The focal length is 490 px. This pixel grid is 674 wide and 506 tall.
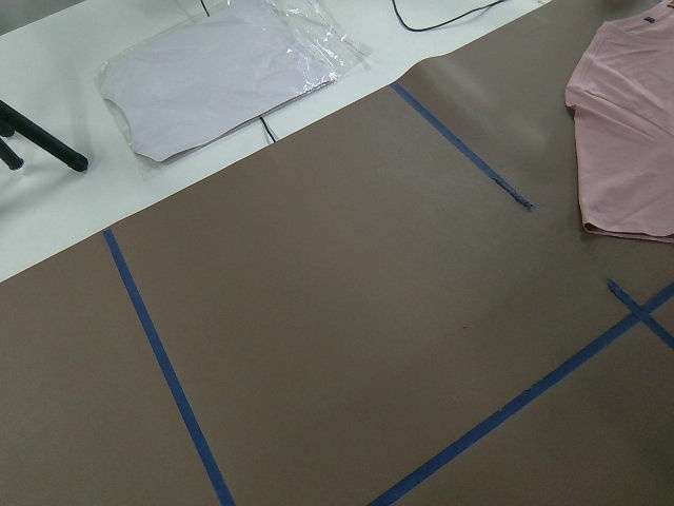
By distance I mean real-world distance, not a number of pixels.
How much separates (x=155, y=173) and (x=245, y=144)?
143 millimetres

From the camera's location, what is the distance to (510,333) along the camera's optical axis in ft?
1.506

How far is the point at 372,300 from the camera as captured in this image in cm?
48.9

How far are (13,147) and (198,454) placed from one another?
25.64 inches

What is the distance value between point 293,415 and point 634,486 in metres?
0.282

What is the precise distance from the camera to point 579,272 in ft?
1.593

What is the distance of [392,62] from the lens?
2.708ft

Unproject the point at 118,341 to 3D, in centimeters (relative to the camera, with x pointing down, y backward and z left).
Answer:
(8.5, -49.0, 21.9)

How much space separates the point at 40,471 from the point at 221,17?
0.805m

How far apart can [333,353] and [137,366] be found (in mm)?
191

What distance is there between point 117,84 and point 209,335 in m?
0.583

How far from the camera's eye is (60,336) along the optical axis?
1.632ft

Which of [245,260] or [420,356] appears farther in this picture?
[245,260]

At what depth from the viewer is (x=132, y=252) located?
1.784 feet

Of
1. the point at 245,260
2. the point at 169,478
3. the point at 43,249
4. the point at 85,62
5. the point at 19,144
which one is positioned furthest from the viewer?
the point at 85,62

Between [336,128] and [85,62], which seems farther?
[85,62]

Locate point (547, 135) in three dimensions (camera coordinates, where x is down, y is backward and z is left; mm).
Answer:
(-142, -579, -248)

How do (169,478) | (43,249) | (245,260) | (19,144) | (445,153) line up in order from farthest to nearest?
(19,144) → (43,249) → (445,153) → (245,260) → (169,478)

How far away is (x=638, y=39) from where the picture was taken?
0.650 m

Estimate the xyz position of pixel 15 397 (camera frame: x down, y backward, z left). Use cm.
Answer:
(13.6, -46.8, 30.9)

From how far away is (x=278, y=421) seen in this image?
437 mm

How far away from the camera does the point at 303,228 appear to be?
54.1 centimetres

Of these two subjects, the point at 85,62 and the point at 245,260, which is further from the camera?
the point at 85,62
